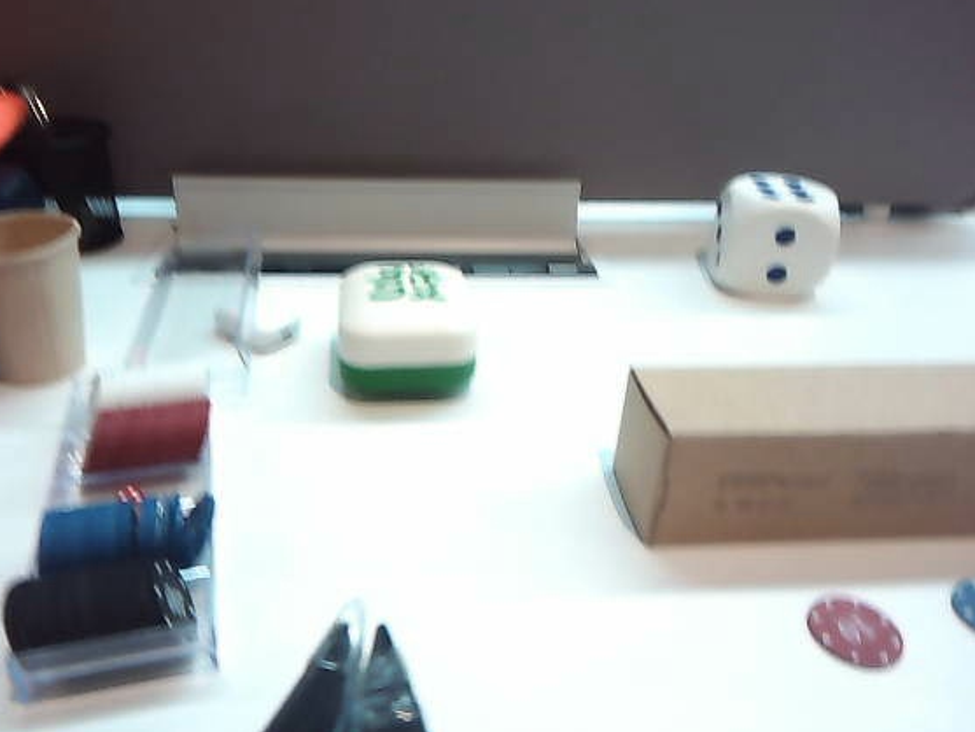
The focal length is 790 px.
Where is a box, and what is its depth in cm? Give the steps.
Position in the image: (797, 450)
Edge pixels: (795, 366), (798, 539)
Size in pixels = sqrt((798 - 795)**2 + (539 - 366)**2) = 173 px
Real size ~ 8.7 cm
Distance from the camera = focal length * real size / size in pixels = 790 * 8.7 / 173 = 39.7 cm
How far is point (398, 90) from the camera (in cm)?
70.9
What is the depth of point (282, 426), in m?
0.47
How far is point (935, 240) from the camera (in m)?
0.77
